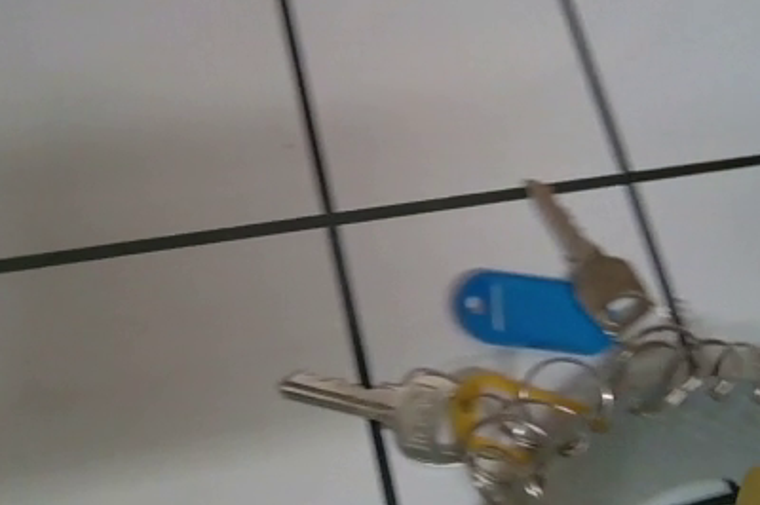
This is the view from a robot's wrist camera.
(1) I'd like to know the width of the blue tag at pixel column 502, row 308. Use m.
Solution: 0.021 metres
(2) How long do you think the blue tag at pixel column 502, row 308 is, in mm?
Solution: 44 millimetres
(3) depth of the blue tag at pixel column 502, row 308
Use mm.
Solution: 219 millimetres
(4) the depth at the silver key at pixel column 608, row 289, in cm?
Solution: 22.8 centimetres
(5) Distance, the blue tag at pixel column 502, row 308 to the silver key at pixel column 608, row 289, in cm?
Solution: 3.6 centimetres
